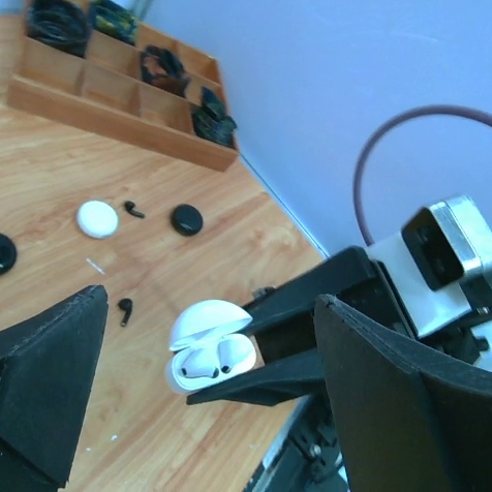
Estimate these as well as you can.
Question: How far does the white charging case seen at (210, 321) lie from the point of view of this shot? Use centimeters. Roughly is fine.
Answer: ~20 cm.

Question: The black earbud seen at (125, 305) within 60 cm of the fingers' ends?
Answer: Yes.

